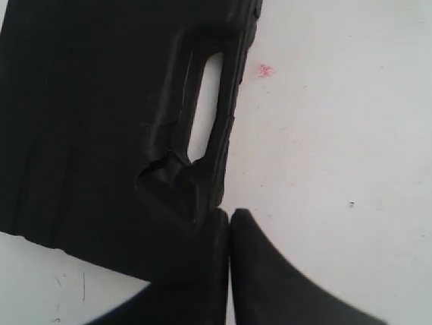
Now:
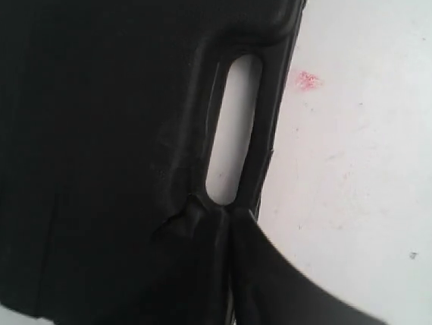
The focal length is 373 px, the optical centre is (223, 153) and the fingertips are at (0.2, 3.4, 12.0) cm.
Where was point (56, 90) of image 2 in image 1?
[74, 71]
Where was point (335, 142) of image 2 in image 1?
[286, 116]
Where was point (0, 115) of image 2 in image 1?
[33, 89]
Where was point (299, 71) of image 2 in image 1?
[258, 64]
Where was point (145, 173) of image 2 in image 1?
[136, 130]
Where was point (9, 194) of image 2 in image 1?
[37, 149]
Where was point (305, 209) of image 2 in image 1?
[265, 170]
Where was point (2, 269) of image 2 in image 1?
[29, 211]
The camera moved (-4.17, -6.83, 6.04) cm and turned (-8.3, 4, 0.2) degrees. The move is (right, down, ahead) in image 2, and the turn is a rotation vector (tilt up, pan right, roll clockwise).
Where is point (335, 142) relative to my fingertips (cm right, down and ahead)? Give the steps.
Match in image 1: (286, 116)
Lens distortion: small
With the camera's turn undone = (286, 116) rotated by (8.3, -4, -0.2) degrees = (260, 61)
Parallax in y = 61 − 142 = -81 px
Pixels from centre = 61 − 153 = -92 px
Depth = (focal length × move down − pixels from centre × move ahead) ÷ parallax = (373 × (-6.83) − (-92) × 6.04) ÷ (-81) = (-2547.59 − (-555.68)) ÷ (-81) = -1991.91 ÷ (-81) = 24.6 cm
Right of the camera = (x − centre x) × depth ÷ focal length = (335 − 223) × 24.6 ÷ 373 = 7.4 cm
Down from the camera = (y − centre y) × depth ÷ focal length = (142 − 153) × 24.6 ÷ 373 = -0.7 cm
From the fingertips = (right, down, depth) − fingertips = (7.4, -0.7, 24.6) − (0.2, 3.4, 12.0) = (7.2, -4.1, 12.6) cm
Between the fingers? no
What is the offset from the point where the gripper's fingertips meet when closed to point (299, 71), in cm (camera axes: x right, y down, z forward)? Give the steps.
Match in image 1: (258, 64)
Lens distortion: small
With the camera's turn undone = (258, 64) rotated by (8.3, -4, -0.2) degrees = (232, 5)
Parallax in x = 232 − 299 = -67 px
Pixels from centre = 232 − 223 = 9 px
Depth = (focal length × move right − pixels from centre × move ahead) ÷ parallax = (373 × (-4.17) − 9 × 6.04) ÷ (-67) = (-1555.41 − 54.36) ÷ (-67) = -1609.77 ÷ (-67) = 24.0 cm
Right of the camera = (x − centre x) × depth ÷ focal length = (299 − 223) × 24.0 ÷ 373 = 4.9 cm
Down from the camera = (y − centre y) × depth ÷ focal length = (71 − 153) × 24.0 ÷ 373 = -5.3 cm
From the fingertips = (right, down, depth) − fingertips = (4.9, -5.3, 24.0) − (0.2, 3.4, 12.0) = (4.7, -8.7, 12.0) cm
Between the fingers? no
